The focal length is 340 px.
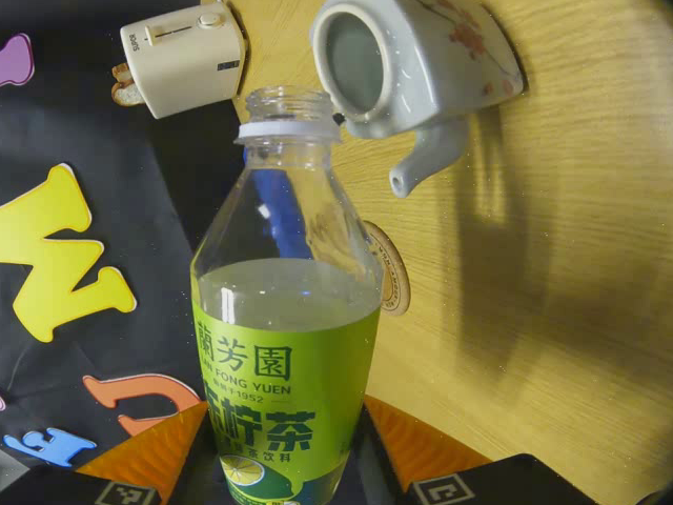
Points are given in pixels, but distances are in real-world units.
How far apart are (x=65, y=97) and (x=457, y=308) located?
72.0 cm

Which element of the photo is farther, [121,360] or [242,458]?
[121,360]

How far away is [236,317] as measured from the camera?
0.086 meters

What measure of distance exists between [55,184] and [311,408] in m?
0.650

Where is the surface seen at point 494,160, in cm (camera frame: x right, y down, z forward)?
(9.2, -5.8, 16.8)

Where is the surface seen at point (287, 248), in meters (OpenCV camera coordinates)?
(-0.013, -0.001, 0.091)

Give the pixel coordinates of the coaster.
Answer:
(391,269)

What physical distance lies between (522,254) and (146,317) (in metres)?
0.643

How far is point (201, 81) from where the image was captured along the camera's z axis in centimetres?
35.4

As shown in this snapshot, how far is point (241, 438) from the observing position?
0.316 ft

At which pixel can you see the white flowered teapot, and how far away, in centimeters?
[406,57], 8.8 centimeters

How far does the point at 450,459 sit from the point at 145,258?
24.07 inches

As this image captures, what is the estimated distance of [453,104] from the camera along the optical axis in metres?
0.097

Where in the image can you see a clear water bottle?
[285,341]

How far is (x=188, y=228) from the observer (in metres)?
0.563

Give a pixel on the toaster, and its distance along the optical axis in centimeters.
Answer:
(180, 59), 30.0 centimeters

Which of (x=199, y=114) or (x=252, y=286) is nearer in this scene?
(x=252, y=286)

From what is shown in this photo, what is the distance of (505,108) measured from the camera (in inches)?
5.61

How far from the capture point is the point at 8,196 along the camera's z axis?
15.76 inches

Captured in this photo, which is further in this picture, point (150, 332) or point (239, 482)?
point (150, 332)

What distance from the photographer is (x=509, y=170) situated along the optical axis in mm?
161
